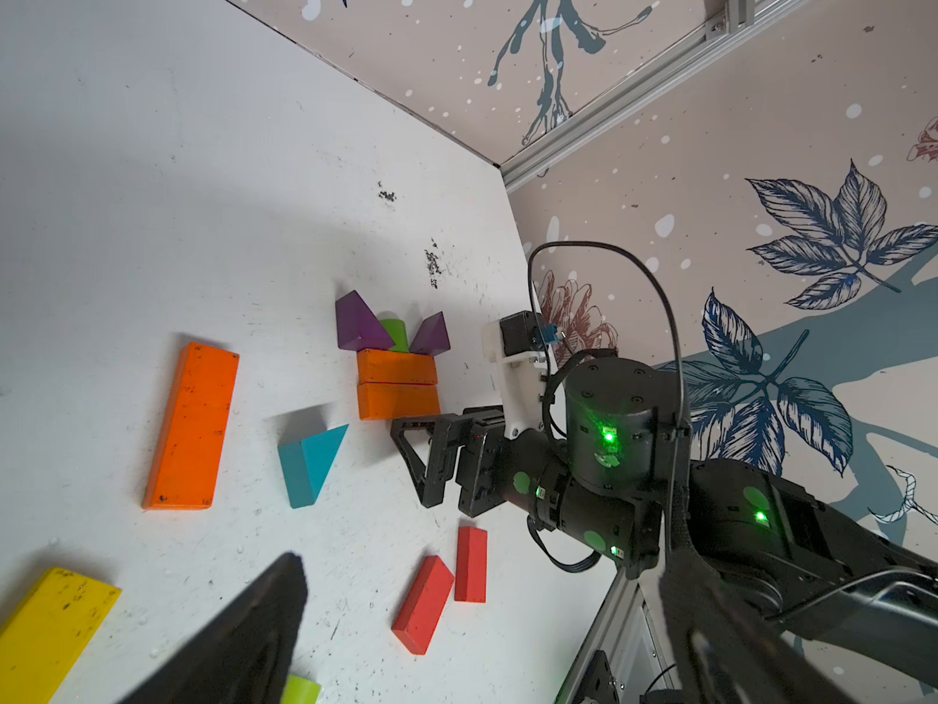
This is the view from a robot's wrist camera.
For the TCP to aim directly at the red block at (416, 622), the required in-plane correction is 5.2 centimetres to the left and 23.4 centimetres down.
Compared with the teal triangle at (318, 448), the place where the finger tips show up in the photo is lower.
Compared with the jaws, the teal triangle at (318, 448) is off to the left.
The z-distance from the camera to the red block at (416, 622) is 30.9 centimetres.
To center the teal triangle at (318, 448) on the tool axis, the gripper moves 11.2 centimetres to the left and 9.4 centimetres down.
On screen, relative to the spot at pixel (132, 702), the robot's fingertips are higher.
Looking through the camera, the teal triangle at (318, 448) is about 27.0 centimetres away.
